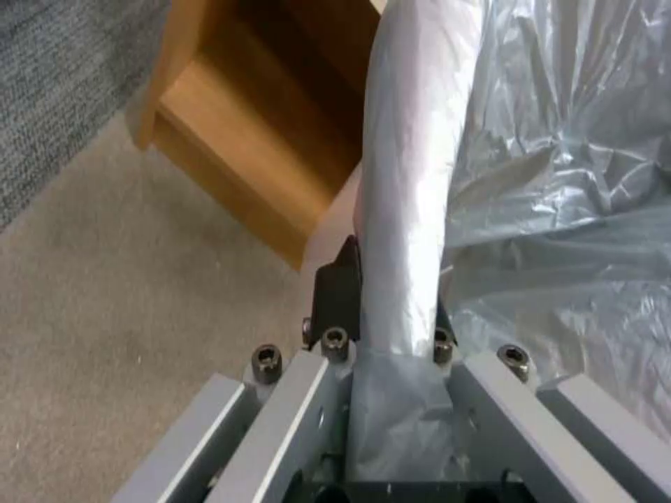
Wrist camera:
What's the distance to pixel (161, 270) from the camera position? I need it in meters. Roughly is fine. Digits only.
0.38
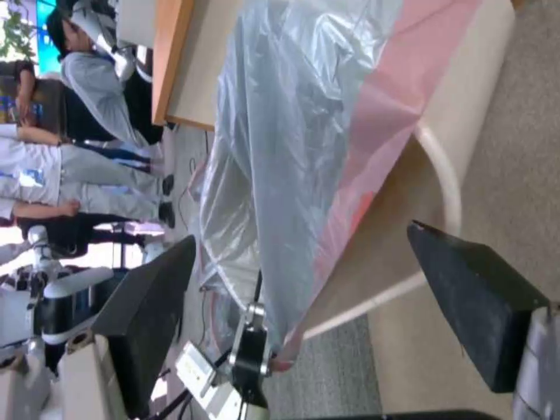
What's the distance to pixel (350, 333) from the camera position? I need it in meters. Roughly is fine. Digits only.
0.67
